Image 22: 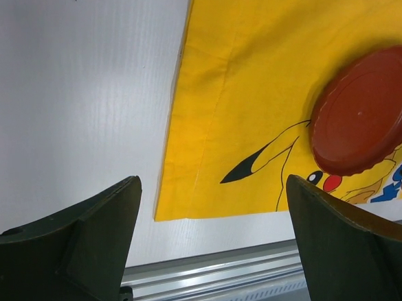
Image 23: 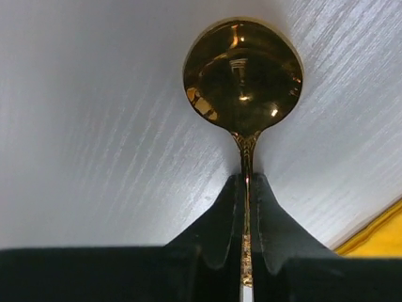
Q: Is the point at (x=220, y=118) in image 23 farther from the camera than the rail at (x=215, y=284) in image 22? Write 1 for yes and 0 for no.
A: 0
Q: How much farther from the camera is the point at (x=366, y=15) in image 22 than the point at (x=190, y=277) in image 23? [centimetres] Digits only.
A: 22.9
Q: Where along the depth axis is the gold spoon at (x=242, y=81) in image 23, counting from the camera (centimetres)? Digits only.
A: 10.5
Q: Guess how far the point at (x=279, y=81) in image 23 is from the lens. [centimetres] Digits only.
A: 10.4
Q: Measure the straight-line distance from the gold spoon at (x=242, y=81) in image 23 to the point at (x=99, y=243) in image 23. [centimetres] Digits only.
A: 11.7
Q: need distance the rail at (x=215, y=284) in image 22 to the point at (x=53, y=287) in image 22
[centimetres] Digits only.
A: 41.6
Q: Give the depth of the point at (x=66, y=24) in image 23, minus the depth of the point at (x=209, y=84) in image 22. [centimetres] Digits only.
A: -14.8
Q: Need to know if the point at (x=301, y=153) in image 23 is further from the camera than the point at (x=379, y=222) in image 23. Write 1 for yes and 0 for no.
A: 0
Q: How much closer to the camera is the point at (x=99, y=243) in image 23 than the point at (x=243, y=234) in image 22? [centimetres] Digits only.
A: 21.3
